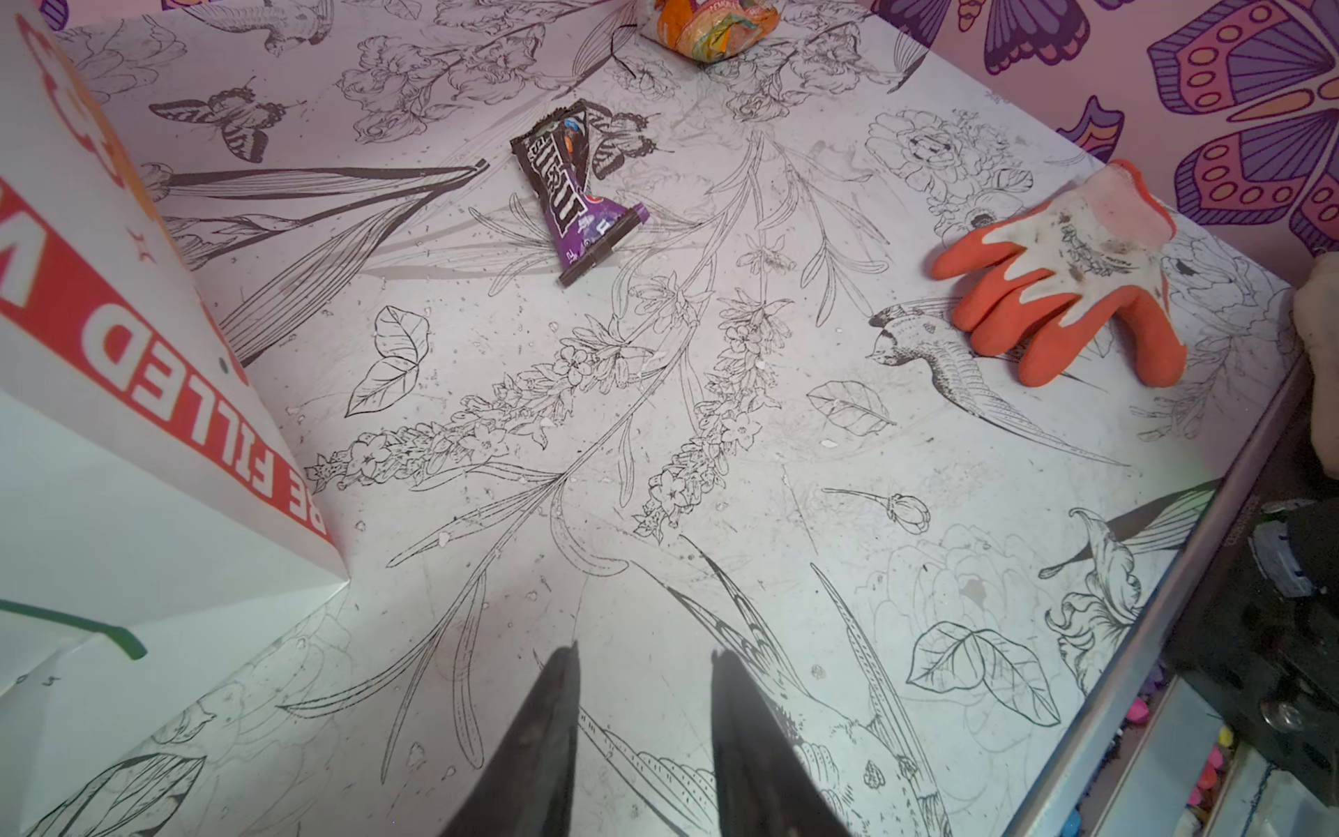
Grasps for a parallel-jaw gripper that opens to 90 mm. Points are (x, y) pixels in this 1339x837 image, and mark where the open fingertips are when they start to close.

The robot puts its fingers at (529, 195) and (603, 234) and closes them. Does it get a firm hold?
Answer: No

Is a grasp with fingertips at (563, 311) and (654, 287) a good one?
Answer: No

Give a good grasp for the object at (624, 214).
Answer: [[524, 209], [607, 193]]

